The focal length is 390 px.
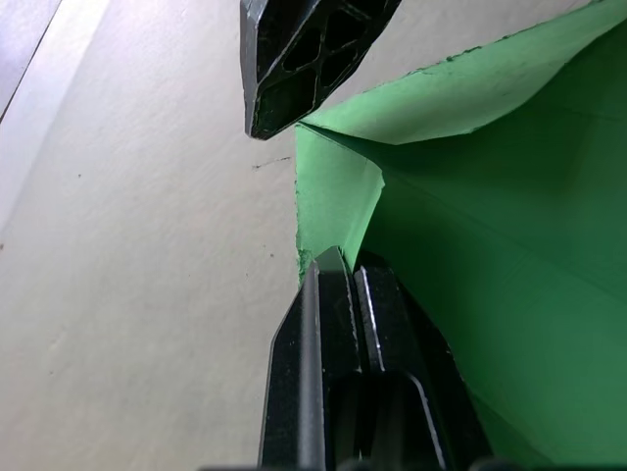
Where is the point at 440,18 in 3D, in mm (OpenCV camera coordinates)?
(37, -64, 114)

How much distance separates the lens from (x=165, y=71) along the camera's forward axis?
0.180 m

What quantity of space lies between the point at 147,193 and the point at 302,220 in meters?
0.078

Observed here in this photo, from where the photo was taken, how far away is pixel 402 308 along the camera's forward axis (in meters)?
0.067

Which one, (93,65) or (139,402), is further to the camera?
(93,65)

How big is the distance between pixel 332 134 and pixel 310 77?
2.7cm

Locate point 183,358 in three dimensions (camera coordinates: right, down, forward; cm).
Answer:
(-4.0, 3.8, 11.7)

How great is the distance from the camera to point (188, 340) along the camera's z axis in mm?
118

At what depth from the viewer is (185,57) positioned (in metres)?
0.176

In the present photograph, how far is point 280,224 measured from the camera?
117 mm

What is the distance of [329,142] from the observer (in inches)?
4.62

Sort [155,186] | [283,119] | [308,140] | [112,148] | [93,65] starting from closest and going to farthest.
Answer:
[283,119] < [308,140] < [155,186] < [112,148] < [93,65]

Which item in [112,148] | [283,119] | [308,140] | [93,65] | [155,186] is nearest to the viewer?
[283,119]

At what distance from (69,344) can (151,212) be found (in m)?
0.058

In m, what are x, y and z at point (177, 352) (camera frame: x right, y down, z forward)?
(-0.042, 0.037, 0.118)

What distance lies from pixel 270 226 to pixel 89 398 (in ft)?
0.281

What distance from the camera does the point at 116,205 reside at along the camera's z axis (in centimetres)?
16.1

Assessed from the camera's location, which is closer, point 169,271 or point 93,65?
point 169,271

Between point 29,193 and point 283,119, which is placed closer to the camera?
point 283,119

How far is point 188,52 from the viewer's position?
17.7 centimetres

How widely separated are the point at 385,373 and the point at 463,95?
77mm

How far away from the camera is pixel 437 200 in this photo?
0.313 ft

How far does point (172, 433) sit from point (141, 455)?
1.2 centimetres
